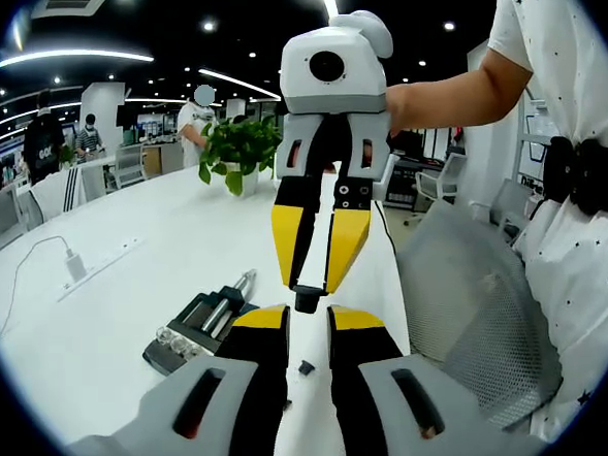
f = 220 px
> Who is nearer to the camera, the spot at pixel [448, 325] or the spot at pixel [427, 152]?
the spot at pixel [448, 325]
> Say the depth of the spot at pixel [258, 283]. [cm]
about 37.0 centimeters
> i need the depth for the spot at pixel [200, 210]
[cm]
about 65.0 centimeters
> Find the difference in distance from the camera, the spot at pixel [119, 201] versus the spot at pixel [296, 274]. [cm]
about 54.8 centimeters
> Camera distance of the spot at pixel [209, 305], in cm?
about 26.9 centimeters
> In the actual world, the spot at pixel [296, 274] is how far from the spot at pixel [119, 201], in cm?
about 96.3 centimeters
